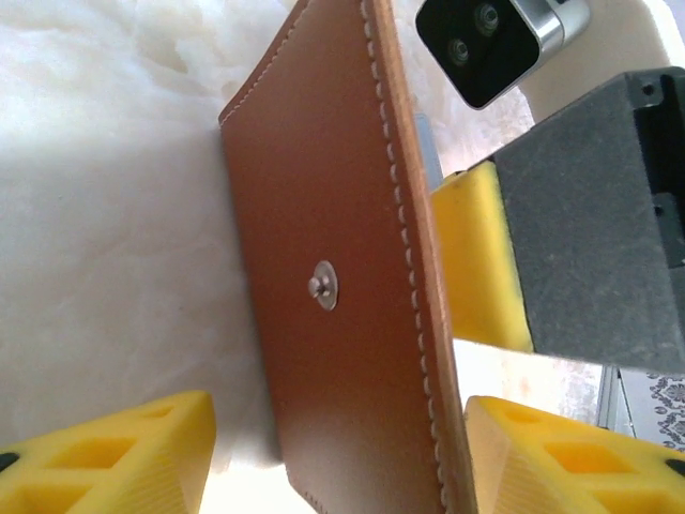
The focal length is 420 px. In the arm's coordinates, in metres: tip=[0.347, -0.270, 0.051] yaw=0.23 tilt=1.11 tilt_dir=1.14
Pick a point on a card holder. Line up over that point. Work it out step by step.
Card holder: pixel (343, 268)
Going straight down, the gripper lands at: (339, 414)
Offset right in the picture ≈ -0.017 m
Offset up in the picture ≈ 0.027 m
Picture right, in the arm's axes = (cos(yaw), sin(yaw)) = (cos(0.23), sin(0.23)) = (0.974, 0.228)
Picture up, in the arm's axes = (-sin(yaw), cos(yaw)) = (-0.228, 0.974)
Move = offset right · picture right + offset up · picture up = -0.017 · (0.974, 0.228) + 0.027 · (-0.228, 0.974) = (-0.023, 0.022) m
New position = tip + move = (0.347, -0.270) + (-0.023, 0.022) = (0.324, -0.248) m
Distance to move = √((-0.023)² + 0.022²) = 0.032 m
Already lined up (within 0.02 m)? 0.032 ≥ 0.02, so no
